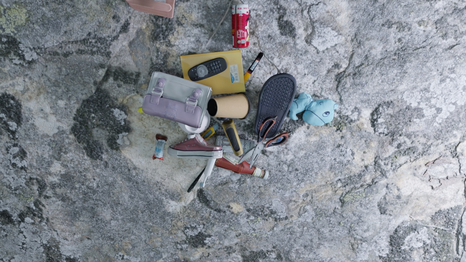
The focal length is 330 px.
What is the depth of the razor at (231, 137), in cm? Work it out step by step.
Opposite edges: (226, 120), (238, 155)
True size parallel to the image plane ≈ 13.1 cm
Apparent size = √((238 − 226)² + (155 − 120)²) = 37 px
Depth = focal length × true size ÷ apparent size = 330 × 13.1 ÷ 37 = 116.8 cm
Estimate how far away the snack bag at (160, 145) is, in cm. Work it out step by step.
Opposite edges: (162, 134), (158, 159)
True size parallel to the image plane ≈ 9.1 cm
Apparent size = √((162 − 158)² + (159 − 134)²) = 25 px
Depth = focal length × true size ÷ apparent size = 330 × 9.1 ÷ 25 = 120.1 cm
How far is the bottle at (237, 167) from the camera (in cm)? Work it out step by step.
Opposite edges: (217, 158), (268, 175)
True size parallel to the image plane ≈ 20.0 cm
Apparent size = √((268 − 217)² + (175 − 158)²) = 54 px
Depth = focal length × true size ÷ apparent size = 330 × 20.0 ÷ 54 = 122.2 cm
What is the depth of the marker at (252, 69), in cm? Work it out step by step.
Opposite edges: (262, 52), (244, 80)
True size parallel to the image plane ≈ 11.4 cm
Apparent size = √((262 − 244)² + (80 − 52)²) = 33 px
Depth = focal length × true size ÷ apparent size = 330 × 11.4 ÷ 33 = 114.0 cm
